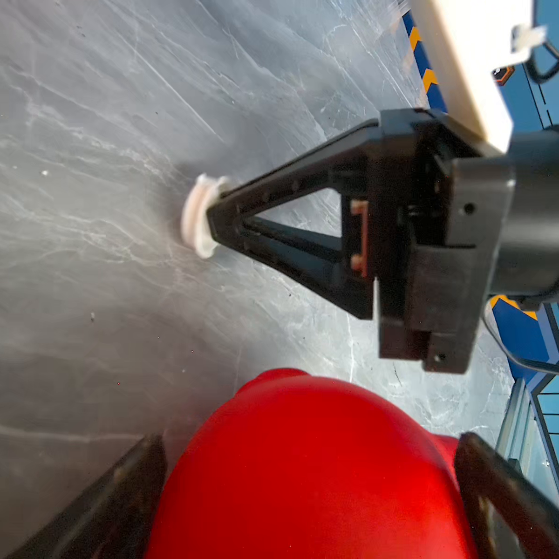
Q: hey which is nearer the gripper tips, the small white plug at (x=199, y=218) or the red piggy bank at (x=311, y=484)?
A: red piggy bank
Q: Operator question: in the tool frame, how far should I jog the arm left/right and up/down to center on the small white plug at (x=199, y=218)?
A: left by 0.052 m, up by 0.044 m
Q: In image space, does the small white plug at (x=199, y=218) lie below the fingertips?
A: no
